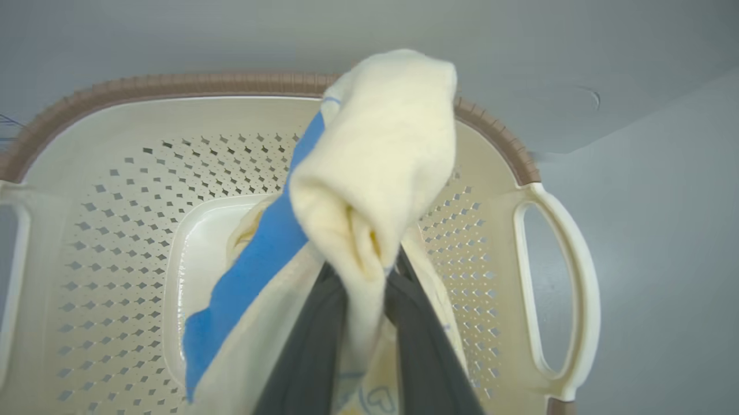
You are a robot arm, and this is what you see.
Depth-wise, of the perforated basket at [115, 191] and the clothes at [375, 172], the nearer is the clothes.
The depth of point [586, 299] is 12.1 cm.
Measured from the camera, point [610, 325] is 32.3 cm away.
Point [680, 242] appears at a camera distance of 36.8 cm.
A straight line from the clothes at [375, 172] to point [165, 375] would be 28.6 cm long.
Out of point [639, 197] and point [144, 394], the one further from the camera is point [639, 197].
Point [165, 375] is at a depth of 23.7 cm.
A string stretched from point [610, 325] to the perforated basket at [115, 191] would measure 50.7 cm.
